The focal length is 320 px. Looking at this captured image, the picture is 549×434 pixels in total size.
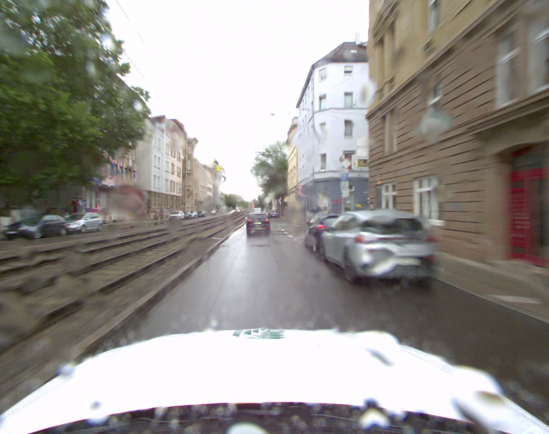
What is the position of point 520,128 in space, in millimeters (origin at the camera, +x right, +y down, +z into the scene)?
(5563, -2005, 7572)

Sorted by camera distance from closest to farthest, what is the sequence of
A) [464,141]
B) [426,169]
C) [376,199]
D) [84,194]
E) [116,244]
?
[464,141] < [426,169] < [116,244] < [376,199] < [84,194]

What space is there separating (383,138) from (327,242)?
9.28 m

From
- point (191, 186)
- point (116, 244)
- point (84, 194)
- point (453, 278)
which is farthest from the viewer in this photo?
point (191, 186)

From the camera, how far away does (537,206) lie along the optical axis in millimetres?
7798

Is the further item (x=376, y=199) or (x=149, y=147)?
(x=149, y=147)

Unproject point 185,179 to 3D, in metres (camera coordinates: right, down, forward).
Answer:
(-20.69, -8.41, 70.21)

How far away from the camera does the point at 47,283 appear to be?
619 cm

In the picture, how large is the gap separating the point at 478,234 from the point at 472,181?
1505mm

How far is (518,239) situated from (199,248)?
10286mm

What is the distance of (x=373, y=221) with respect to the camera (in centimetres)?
679

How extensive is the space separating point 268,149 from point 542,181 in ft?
223

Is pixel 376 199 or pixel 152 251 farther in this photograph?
pixel 376 199

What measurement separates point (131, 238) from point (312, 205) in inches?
877

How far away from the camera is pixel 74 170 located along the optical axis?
2320 cm

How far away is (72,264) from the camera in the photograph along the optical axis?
9.02m

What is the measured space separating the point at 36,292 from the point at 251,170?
7083 centimetres

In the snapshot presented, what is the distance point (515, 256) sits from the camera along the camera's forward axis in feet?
27.4

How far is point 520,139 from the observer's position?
7595 millimetres

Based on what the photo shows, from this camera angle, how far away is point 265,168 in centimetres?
7343

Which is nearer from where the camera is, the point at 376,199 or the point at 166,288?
the point at 166,288

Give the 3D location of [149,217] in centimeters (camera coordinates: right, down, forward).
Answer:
(-1954, -2, 4743)

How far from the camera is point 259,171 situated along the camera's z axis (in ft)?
257
